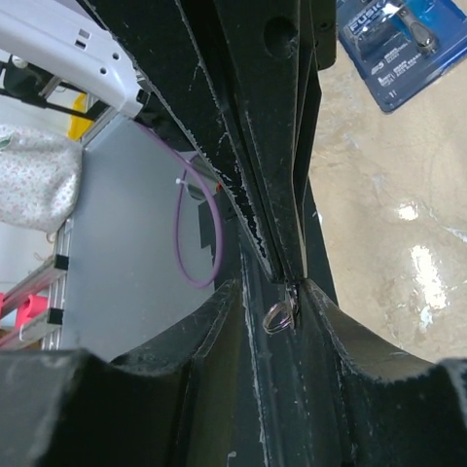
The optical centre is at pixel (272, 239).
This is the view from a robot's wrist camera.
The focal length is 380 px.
### Relative to the gripper's fingertips, what are the x, y and z of the blue card pack? Camera axes x right, y down, z forward; units inches.
(5.2, -8.4, 9.0)

